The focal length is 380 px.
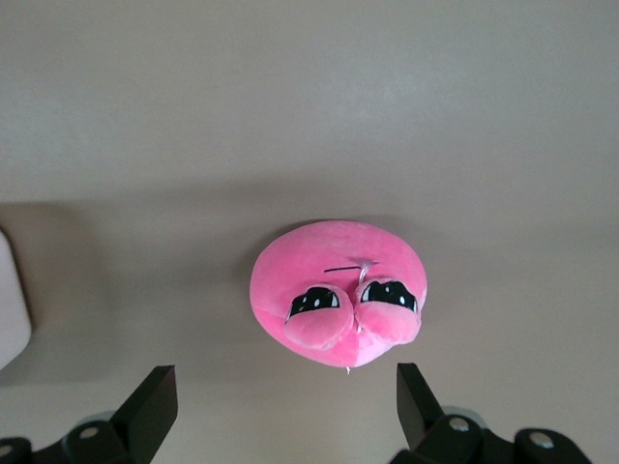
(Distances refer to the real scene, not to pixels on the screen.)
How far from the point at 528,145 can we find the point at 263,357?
0.426 meters

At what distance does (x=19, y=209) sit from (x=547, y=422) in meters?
0.766

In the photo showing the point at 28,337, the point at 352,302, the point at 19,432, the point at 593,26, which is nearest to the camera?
the point at 352,302

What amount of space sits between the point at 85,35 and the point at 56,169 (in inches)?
6.27

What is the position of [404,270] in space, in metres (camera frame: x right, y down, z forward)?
(0.089, 0.035, 0.360)

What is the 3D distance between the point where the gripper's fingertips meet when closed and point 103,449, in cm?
8.1

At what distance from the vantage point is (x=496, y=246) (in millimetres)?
464

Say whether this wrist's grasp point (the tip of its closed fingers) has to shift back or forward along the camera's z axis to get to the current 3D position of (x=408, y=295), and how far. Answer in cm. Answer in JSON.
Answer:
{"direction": "forward", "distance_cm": 15.0}

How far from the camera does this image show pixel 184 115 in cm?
43.2

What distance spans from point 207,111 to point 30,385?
1.526ft

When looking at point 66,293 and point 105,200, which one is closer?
point 105,200

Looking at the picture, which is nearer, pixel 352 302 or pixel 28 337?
pixel 352 302

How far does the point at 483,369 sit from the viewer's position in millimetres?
508

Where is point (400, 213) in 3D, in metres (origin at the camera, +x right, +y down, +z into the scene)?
(0.108, -0.025, 0.456)

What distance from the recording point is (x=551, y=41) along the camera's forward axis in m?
0.404

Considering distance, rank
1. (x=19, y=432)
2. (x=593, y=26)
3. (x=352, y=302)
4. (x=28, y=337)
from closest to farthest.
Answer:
(x=352, y=302) < (x=593, y=26) < (x=28, y=337) < (x=19, y=432)

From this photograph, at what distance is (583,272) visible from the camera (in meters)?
0.470

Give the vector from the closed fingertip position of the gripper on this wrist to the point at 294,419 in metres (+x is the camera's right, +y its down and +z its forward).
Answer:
(-0.014, 0.207, 0.371)

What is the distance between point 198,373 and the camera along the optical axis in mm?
518

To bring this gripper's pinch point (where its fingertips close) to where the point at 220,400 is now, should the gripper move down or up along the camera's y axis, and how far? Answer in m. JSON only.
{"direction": "down", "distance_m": 0.178}

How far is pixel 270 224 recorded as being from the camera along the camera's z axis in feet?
1.520

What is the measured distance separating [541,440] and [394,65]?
40.2 cm

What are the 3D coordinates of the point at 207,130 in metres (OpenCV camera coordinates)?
(-0.122, -0.120, 0.436)

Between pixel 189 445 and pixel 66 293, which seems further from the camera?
pixel 189 445

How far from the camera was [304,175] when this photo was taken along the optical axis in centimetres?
44.7

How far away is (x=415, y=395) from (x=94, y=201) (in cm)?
46.4

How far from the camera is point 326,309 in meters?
0.299
